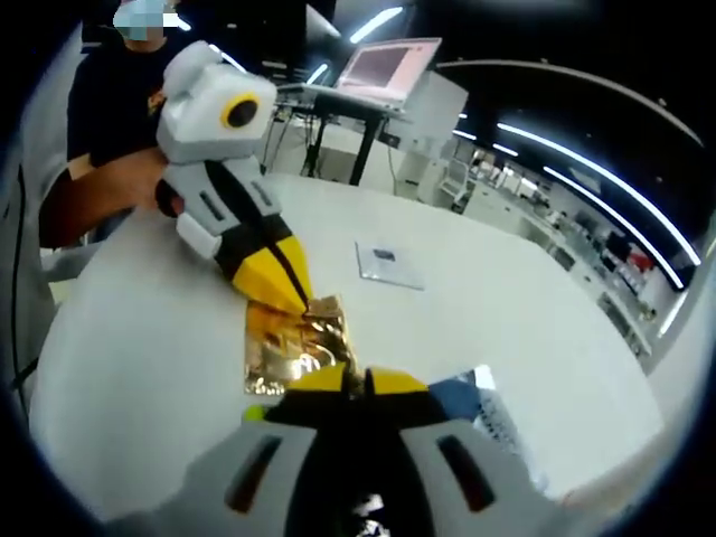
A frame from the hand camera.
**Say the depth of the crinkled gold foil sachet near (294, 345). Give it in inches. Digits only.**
5.5

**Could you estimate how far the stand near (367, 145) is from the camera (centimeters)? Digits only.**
67.2

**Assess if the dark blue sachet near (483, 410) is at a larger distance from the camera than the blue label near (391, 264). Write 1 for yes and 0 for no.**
0

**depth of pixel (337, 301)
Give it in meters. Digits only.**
0.171

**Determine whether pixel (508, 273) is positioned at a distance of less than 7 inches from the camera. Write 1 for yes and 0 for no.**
0

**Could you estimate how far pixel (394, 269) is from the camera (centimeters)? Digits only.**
23.3

